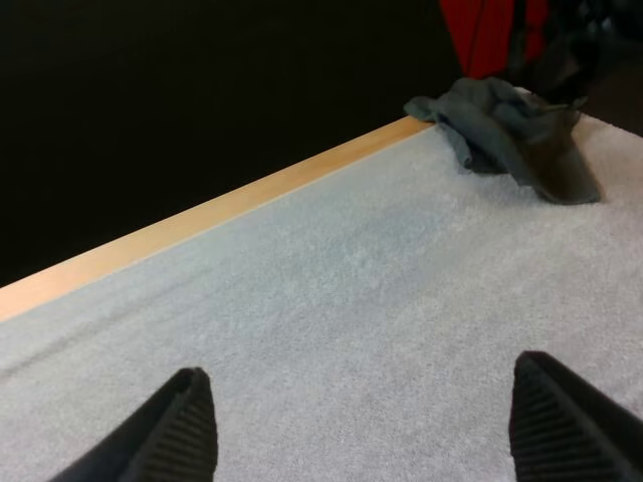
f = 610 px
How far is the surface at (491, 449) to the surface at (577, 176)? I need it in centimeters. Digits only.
35.0
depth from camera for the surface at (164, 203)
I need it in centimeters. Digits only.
89.5
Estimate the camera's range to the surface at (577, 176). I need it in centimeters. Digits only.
65.4
